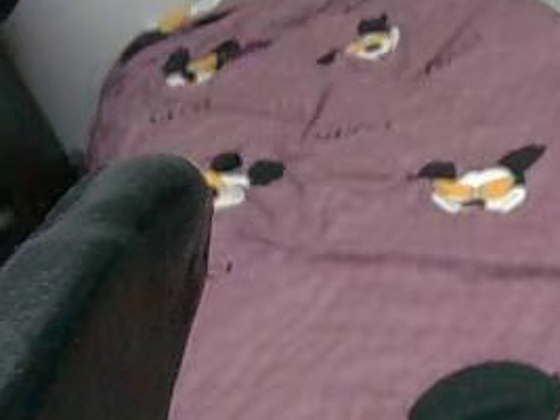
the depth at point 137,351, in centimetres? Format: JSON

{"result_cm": 8.3}

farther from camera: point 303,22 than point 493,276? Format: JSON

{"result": true}

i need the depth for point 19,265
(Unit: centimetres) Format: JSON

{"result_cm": 7.7}

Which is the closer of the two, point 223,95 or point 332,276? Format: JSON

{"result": "point 332,276"}

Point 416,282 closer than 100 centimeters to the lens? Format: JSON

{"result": true}

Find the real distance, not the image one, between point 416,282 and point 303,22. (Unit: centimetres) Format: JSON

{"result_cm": 70.9}

